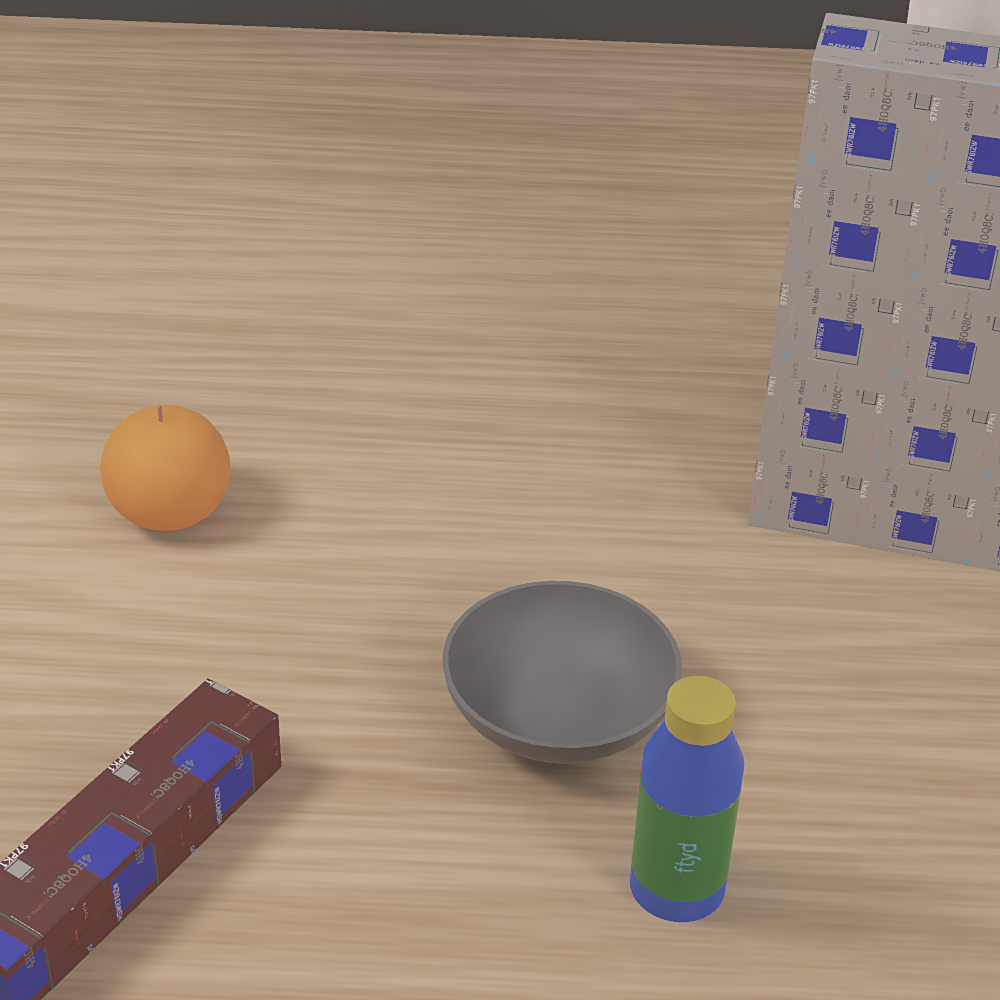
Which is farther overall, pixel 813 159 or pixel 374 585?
pixel 374 585

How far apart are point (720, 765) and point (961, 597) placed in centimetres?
29.6

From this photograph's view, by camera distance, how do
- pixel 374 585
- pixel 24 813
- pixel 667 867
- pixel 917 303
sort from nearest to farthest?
pixel 667 867, pixel 24 813, pixel 917 303, pixel 374 585

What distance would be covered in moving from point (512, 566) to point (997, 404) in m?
0.28

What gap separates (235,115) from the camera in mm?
1524

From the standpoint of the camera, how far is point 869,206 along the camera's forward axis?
1.01 meters

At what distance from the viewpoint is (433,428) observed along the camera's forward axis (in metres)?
1.23

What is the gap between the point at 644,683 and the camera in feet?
3.41

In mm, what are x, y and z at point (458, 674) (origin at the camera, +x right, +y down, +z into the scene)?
(-21, 90, 1029)

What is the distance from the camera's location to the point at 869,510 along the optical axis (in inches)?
44.56

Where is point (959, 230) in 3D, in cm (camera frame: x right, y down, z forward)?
(23.3, -13.7, 101.0)

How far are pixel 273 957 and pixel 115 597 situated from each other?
0.27 meters

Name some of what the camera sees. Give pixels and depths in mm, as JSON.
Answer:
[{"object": "bottle", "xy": [688, 804], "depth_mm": 883}]

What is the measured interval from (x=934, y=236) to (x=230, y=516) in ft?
1.40

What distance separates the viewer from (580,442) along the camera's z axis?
1.22 metres

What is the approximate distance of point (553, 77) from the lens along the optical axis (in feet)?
5.21

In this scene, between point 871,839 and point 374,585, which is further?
point 374,585

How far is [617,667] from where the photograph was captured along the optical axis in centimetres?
105.4
